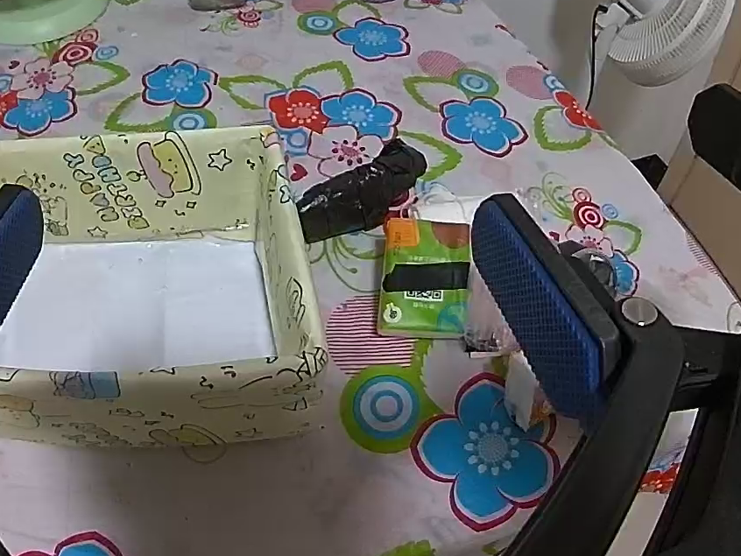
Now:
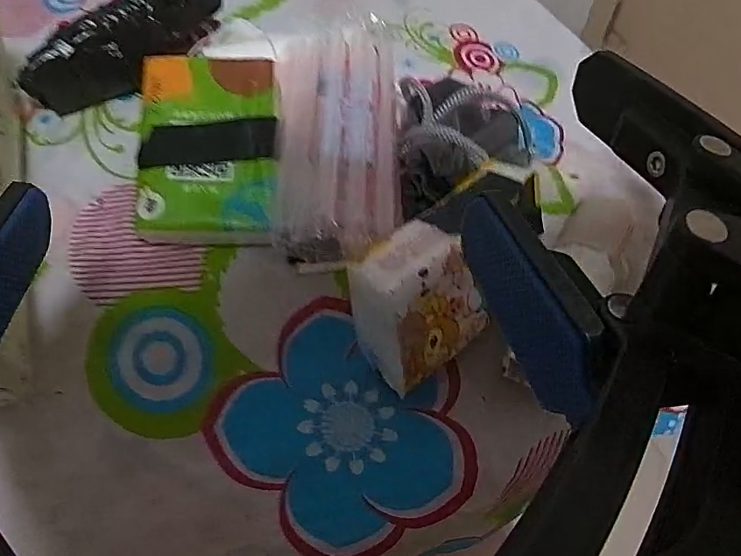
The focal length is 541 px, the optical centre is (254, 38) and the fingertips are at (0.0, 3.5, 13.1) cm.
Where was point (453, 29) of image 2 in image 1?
[575, 192]
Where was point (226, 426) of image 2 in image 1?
[424, 446]
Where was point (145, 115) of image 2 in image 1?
[388, 255]
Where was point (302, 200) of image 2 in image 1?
[483, 315]
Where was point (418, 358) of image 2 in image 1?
[539, 410]
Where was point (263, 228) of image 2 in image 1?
[458, 331]
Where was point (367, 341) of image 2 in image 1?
[511, 399]
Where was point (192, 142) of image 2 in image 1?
[419, 276]
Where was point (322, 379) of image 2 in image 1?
[480, 420]
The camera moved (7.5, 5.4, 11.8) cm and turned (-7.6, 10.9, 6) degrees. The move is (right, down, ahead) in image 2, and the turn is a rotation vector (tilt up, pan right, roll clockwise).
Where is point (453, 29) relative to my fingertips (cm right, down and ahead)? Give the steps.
Match in image 1: (575, 192)
Lens distortion: too large to triangulate
Estimated depth ≈ 30.9 cm
Right of the camera ≈ 11.9 cm
Down from the camera ≈ -0.5 cm
From the fingertips = (right, down, depth) - fingertips = (11.9, -0.5, 30.9) - (0.0, 3.5, 13.1) = (11.9, -4.0, 17.8) cm
Between the fingers? no
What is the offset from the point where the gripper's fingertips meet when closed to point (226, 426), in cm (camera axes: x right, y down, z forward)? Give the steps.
Match in image 1: (424, 446)
Lens distortion: too large to triangulate
Estimated depth ≈ 14.1 cm
Right of the camera ≈ -0.9 cm
Down from the camera ≈ 12.5 cm
From the fingertips = (right, down, depth) - fingertips = (-0.9, 12.5, 14.1) - (0.0, 3.5, 13.1) = (-0.9, 9.0, 1.0) cm
Between the fingers? no
